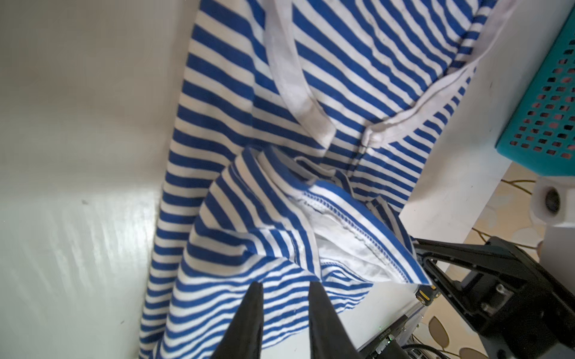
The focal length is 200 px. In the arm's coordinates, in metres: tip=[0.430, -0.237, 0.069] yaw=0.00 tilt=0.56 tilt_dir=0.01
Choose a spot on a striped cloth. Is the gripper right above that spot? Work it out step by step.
Striped cloth: pixel (376, 51)
Spot straight below the gripper: (260, 256)
Gap right in the image ≈ 0.089 m
Gap up in the image ≈ 0.099 m
Image right, in the arm's axes = (cos(yaw), sin(yaw)) = (cos(0.00), sin(0.00)) = (1.000, 0.000)
Image up, in the arm's axes = (-sin(yaw), cos(yaw)) = (0.000, 1.000)
Move = gap right × image right + gap up × image up = 0.089 × (1.000, 0.000) + 0.099 × (0.000, 1.000) = (0.089, 0.099) m
Goal = tip + move = (0.430, -0.237) + (0.089, 0.099) = (0.519, -0.138) m
Distance to move = √(0.089² + 0.099²) = 0.133 m
Lined up (within 0.02 m)? 0.133 ≥ 0.02, so no
